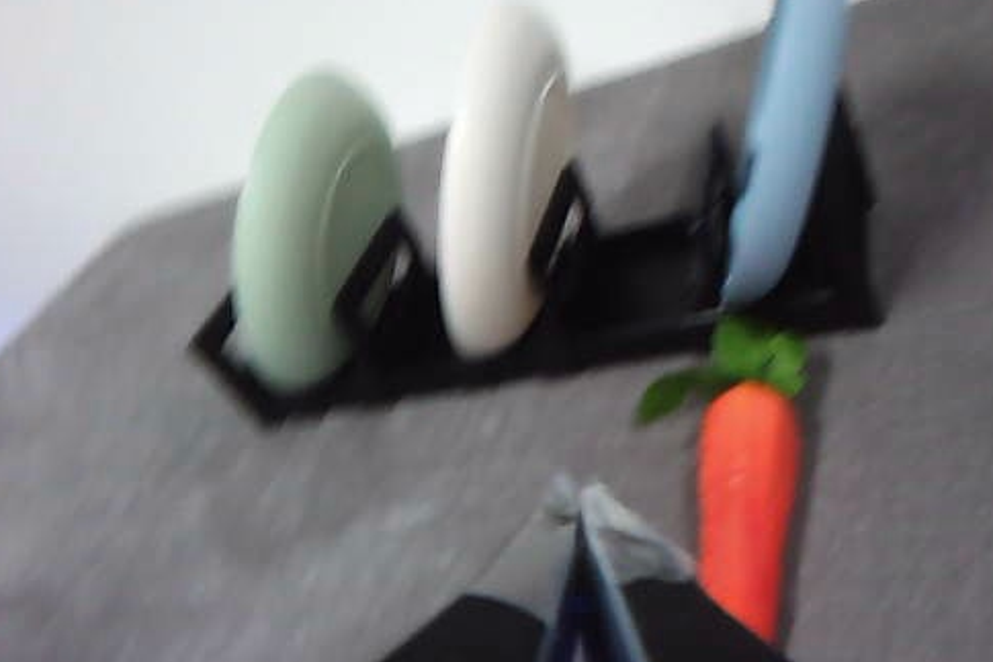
Which way should the camera turn, left or right, for the orange carrot to still be visible after whatever is at the centre of the current view has left the frame?
Right.
Relative to the orange carrot, is a leftward gripper move in the camera view a move toward or away from it?
Away from.
